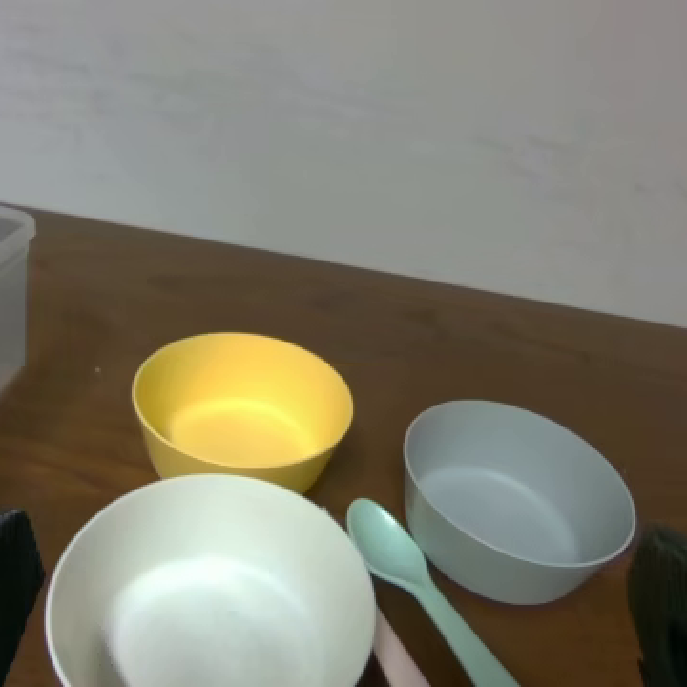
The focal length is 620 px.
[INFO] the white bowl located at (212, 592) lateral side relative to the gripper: left
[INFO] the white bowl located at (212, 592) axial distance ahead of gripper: 5 in
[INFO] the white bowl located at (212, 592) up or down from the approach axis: down
